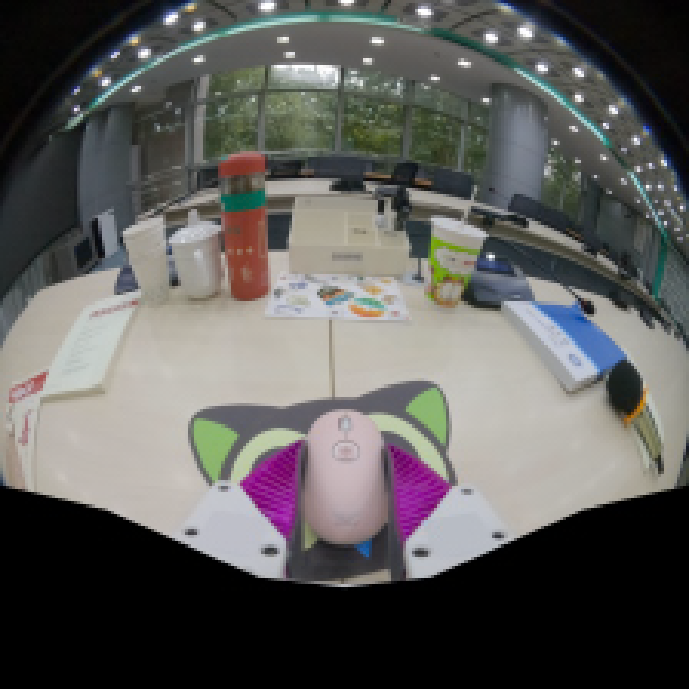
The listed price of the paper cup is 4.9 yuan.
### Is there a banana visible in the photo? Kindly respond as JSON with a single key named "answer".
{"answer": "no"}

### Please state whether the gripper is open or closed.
The gripper is partly open, with its fingers on either side of a pink computer mouse.

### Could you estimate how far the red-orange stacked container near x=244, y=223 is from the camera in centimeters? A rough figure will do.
roughly 32 centimeters

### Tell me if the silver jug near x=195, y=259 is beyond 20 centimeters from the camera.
yes

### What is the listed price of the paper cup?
4.9 yuan

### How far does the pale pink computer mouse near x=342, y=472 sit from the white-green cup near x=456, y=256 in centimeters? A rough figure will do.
roughly 33 centimeters

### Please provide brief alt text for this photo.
Gripper at a pink mouse on a conference table

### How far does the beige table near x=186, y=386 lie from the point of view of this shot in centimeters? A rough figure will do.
roughly 26 centimeters

